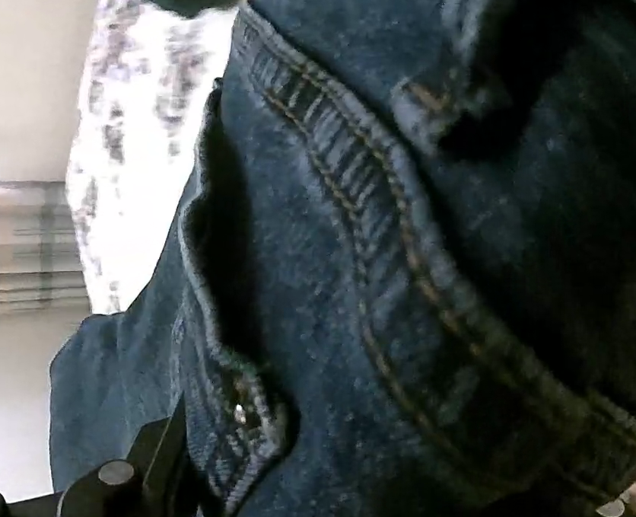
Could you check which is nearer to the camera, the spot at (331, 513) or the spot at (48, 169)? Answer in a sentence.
For the spot at (331, 513) versus the spot at (48, 169), closer to the camera is the spot at (331, 513).

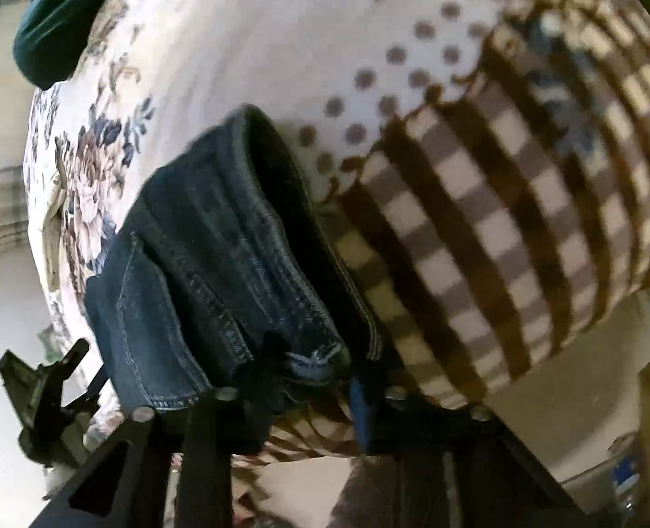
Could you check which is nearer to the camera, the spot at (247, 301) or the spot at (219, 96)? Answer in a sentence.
For the spot at (247, 301) versus the spot at (219, 96), closer to the camera is the spot at (247, 301).

